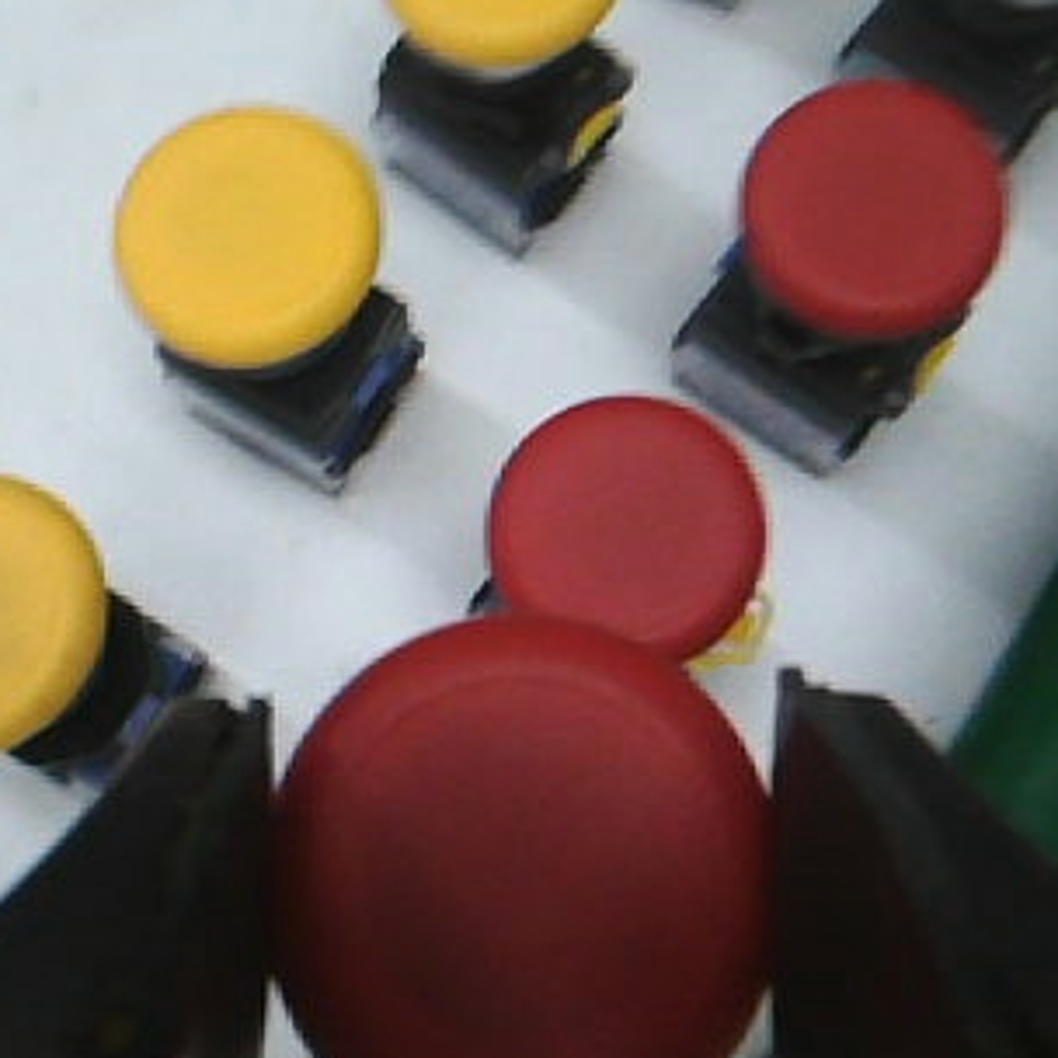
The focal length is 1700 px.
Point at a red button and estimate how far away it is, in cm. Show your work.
Location: (523, 812)
Endpoints: (276, 887), (763, 887)
Apparent span = 763 − 276 = 487 px
Physical span ≈ 3.5 cm
Depth = focal length × physical span / apparent span = 1700 × 3.5 / 487 = 12.2 cm
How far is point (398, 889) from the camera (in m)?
0.12
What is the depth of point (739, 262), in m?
0.27
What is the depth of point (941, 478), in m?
0.31
